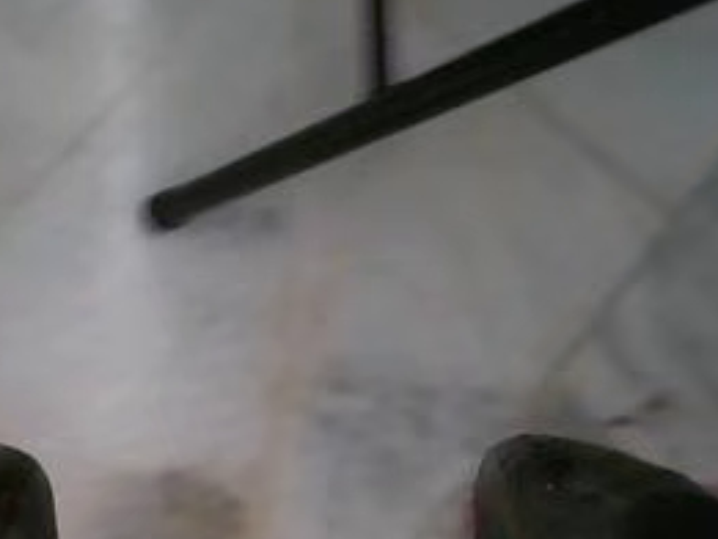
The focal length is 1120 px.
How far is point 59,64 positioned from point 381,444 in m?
0.31

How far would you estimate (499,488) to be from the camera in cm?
10.0

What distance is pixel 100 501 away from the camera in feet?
2.10

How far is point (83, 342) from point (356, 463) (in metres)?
0.18

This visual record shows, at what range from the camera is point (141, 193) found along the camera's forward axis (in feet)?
2.23

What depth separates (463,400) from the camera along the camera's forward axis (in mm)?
704

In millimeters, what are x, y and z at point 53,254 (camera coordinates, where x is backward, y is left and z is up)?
(-661, 185, 10)

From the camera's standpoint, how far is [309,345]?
2.256 ft

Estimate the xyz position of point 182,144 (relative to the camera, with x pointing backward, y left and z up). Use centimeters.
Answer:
(-69.3, 11.0, 7.7)

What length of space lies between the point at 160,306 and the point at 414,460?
182 mm

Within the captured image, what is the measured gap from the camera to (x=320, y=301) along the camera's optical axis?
69.5cm

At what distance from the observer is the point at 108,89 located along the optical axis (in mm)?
690

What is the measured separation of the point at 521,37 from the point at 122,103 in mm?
297

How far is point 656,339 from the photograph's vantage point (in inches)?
29.55

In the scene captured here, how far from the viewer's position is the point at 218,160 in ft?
2.29

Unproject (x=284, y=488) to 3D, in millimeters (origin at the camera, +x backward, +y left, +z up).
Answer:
(-667, 45, -132)

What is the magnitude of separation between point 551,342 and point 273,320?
0.578 ft
